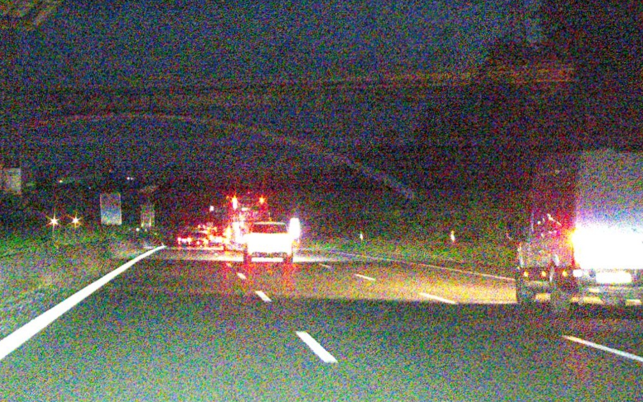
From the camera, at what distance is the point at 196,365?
2220cm

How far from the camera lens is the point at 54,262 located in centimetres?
4806

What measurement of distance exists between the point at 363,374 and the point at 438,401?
294 centimetres

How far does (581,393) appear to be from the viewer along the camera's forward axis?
754 inches

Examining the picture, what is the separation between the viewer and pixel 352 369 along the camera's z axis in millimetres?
21837

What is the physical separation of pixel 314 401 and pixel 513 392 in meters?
2.04

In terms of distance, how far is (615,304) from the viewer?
3555 centimetres

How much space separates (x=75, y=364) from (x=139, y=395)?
3834 millimetres

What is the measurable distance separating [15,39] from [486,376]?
3112 centimetres

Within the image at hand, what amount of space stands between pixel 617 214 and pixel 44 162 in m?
25.6

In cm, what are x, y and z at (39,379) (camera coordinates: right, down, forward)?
(-260, 164, 2003)

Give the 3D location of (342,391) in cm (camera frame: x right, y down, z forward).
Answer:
(18, 163, 1888)

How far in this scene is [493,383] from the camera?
65.6ft

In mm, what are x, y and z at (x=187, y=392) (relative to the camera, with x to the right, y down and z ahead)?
(-1151, 1630, 18759)

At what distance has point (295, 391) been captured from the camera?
1886cm

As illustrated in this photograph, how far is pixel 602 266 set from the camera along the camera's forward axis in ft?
112

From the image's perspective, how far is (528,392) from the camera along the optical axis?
19.1m
